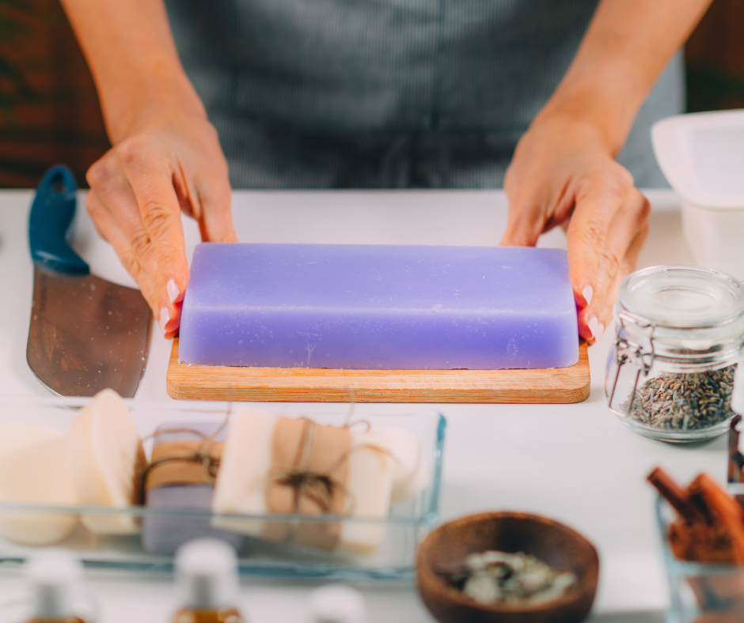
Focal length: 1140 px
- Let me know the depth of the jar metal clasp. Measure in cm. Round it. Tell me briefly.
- The distance from the camera to the jar metal clasp is 63cm.
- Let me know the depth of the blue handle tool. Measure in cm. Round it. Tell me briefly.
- The distance from the camera to the blue handle tool is 84cm.
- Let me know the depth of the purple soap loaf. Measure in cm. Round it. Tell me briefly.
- The distance from the camera to the purple soap loaf is 68cm.
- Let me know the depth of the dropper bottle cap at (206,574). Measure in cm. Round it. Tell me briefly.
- The distance from the camera to the dropper bottle cap at (206,574) is 43cm.
